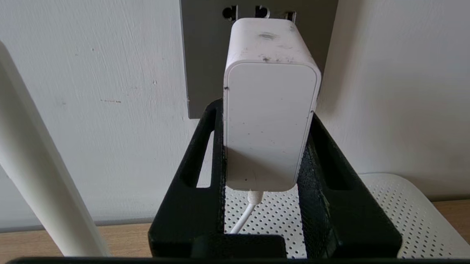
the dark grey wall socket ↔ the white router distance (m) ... 0.200
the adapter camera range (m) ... 0.085
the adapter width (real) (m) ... 0.030
